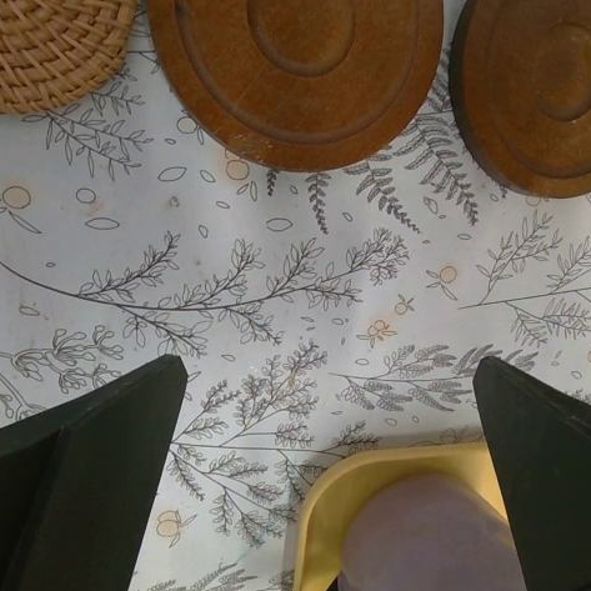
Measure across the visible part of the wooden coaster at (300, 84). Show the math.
Physical size ~ 9.6 cm
Endpoints: (173, 84), (429, 84)
Size in pixels = 429 - 173 = 256 px
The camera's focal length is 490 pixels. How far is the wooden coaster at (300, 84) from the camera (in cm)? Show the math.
Distance from the camera = focal length * physical size / size in pixels = 490 * 9.6 / 256 = 18.4 cm
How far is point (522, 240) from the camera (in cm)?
23.6
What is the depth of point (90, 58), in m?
0.161
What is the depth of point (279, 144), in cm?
18.1
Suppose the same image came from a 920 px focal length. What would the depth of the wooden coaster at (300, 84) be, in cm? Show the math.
Distance from the camera = focal length * physical size / size in pixels = 920 * 9.6 / 256 = 34.5 cm
